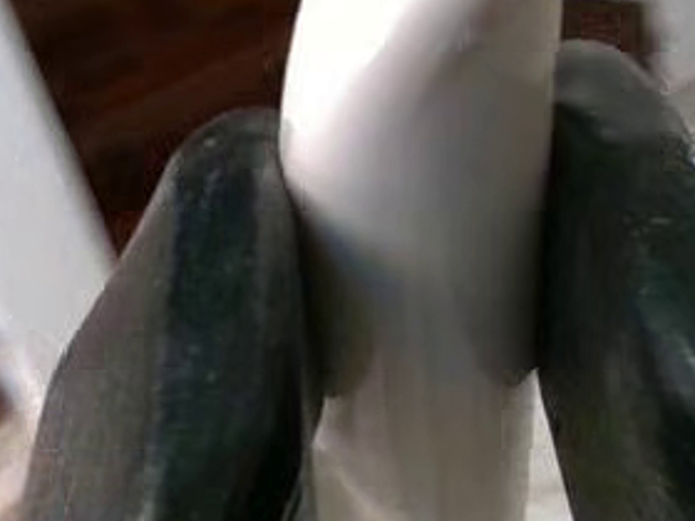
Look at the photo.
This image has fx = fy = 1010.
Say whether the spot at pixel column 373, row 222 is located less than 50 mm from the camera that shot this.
no

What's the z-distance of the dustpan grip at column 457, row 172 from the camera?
70 mm

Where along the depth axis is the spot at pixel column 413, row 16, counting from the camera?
62 mm

